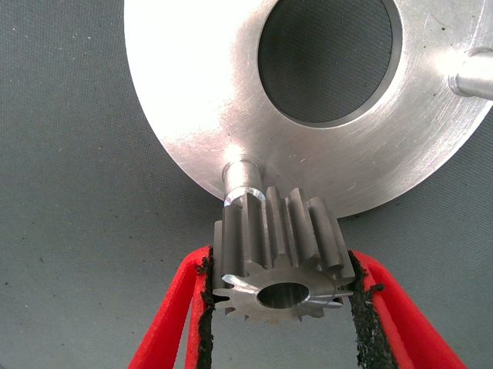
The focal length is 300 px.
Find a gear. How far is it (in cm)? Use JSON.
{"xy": [283, 268], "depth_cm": 7.7}
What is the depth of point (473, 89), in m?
0.103
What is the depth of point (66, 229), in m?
0.135
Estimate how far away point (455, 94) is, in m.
0.111
